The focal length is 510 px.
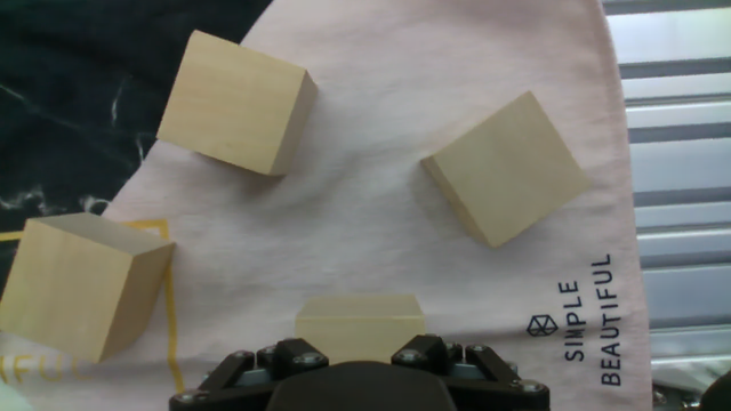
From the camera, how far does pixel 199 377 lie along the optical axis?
32.5 cm

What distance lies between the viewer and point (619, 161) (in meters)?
0.313

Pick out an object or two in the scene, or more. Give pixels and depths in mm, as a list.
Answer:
- blocks (238, 102): 261 mm

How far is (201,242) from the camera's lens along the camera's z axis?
1.056 feet

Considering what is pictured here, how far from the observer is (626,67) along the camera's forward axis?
0.321 m

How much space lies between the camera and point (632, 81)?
322 millimetres

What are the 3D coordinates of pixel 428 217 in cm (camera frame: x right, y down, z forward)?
(3.7, 1.0, 32.1)

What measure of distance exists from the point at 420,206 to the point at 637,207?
136 mm

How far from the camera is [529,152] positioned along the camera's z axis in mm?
262

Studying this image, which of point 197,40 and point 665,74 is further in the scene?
point 665,74

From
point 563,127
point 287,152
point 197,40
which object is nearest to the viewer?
point 197,40

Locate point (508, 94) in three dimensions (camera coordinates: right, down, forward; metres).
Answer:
(0.086, -0.066, 0.317)

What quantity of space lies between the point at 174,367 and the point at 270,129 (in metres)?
0.169

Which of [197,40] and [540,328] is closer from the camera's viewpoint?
[197,40]

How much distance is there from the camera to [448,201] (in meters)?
0.320

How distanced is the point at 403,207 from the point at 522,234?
0.248 feet

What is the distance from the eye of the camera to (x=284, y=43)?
1.043 feet

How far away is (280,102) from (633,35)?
22.2cm
